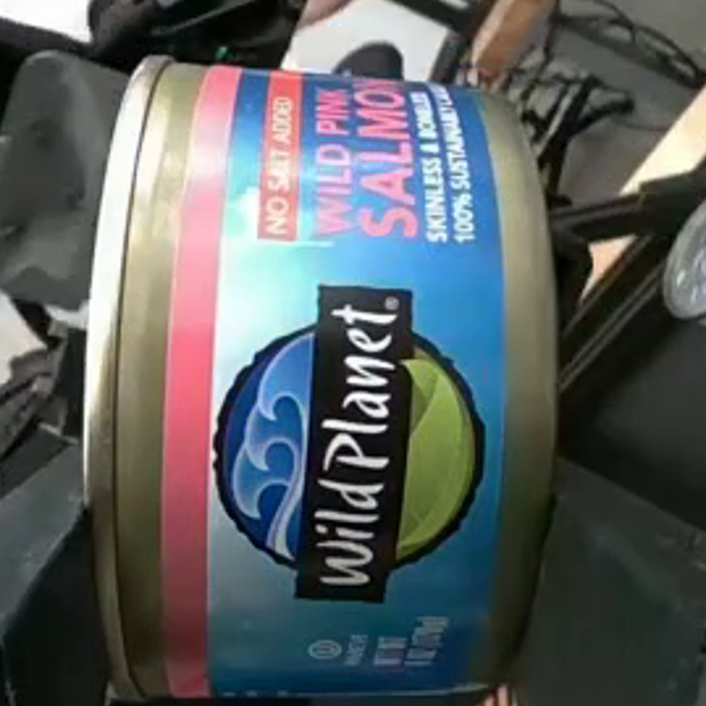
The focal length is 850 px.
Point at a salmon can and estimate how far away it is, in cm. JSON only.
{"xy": [316, 381], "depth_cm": 7.8}
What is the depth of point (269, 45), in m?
0.31
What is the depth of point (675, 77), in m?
1.66
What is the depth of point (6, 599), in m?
0.06
